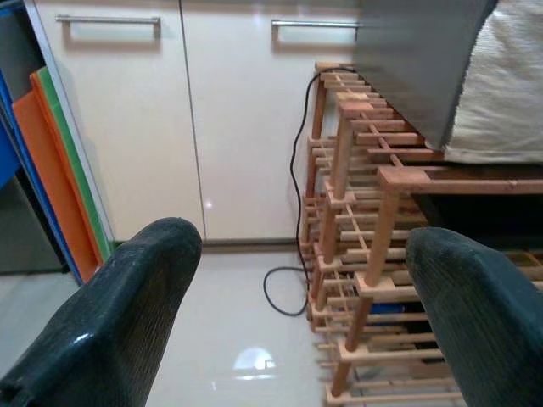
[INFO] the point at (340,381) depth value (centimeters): 71.9
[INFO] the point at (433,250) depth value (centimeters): 8.8
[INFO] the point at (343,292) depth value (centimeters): 72.2
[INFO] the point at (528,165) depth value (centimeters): 40.3
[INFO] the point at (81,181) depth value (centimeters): 89.7
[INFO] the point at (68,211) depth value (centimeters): 91.5
